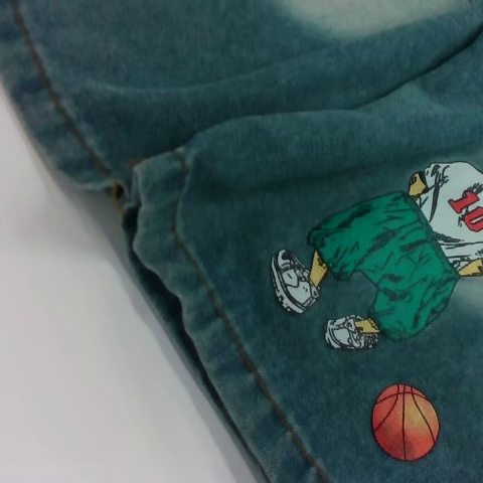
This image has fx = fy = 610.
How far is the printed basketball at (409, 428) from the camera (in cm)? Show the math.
Actual size ≈ 2.6 cm
Opposite edges: (378, 397), (430, 449)
Size in the image = √((430 - 378)² + (449 - 397)²) = 74 px
Depth = focal length × actual size / size in the image = 610 × 2.6 / 74 = 21.4 cm
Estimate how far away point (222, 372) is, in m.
0.202
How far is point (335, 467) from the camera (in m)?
0.204
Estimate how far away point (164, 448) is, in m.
0.188
